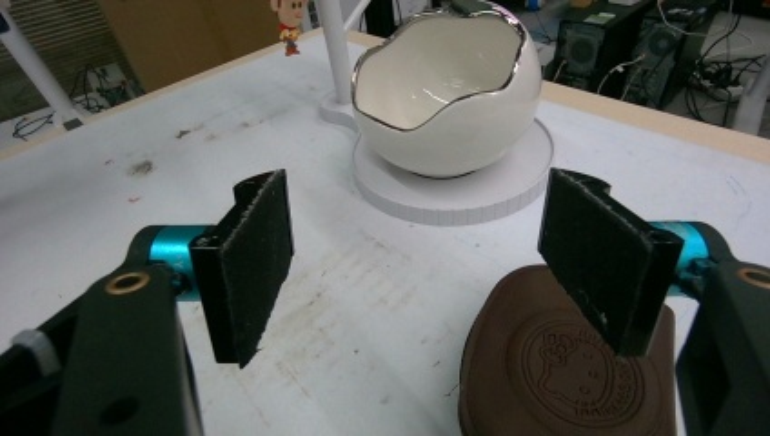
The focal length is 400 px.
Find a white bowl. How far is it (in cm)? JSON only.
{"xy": [447, 80], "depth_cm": 32.4}
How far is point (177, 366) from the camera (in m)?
0.05
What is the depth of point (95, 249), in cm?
31.0
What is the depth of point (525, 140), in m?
0.32
